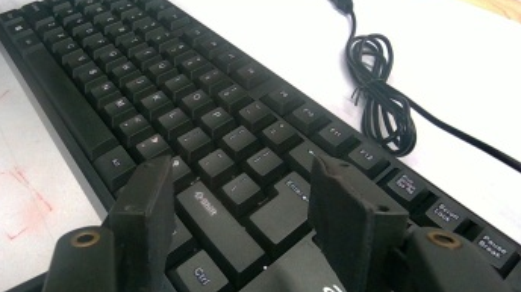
the Shift key aperture needed: 1.7 centimeters
length of the Shift key: 4.7 centimeters
the Shift key distance from viewpoint: 14.0 centimeters
